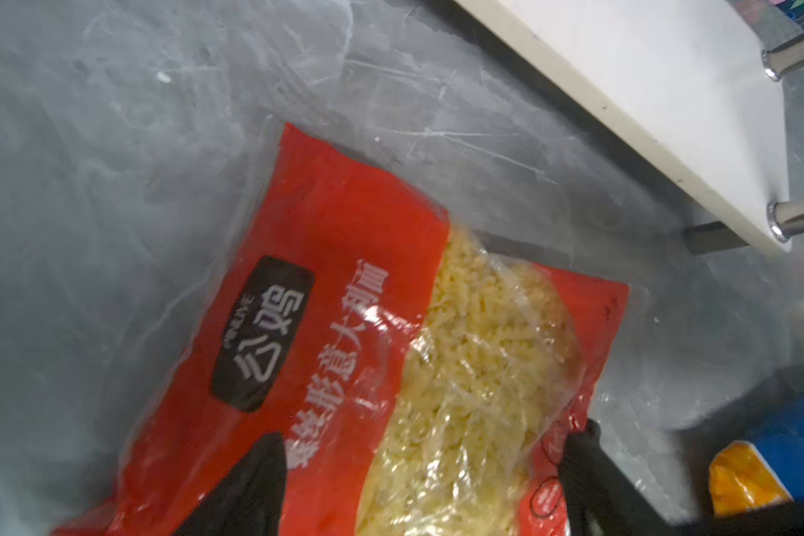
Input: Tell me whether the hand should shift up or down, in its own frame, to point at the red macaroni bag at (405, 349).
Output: down
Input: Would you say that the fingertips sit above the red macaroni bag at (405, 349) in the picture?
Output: no
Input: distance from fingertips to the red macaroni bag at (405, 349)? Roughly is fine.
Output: 7 cm
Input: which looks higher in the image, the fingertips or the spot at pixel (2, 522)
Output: the fingertips
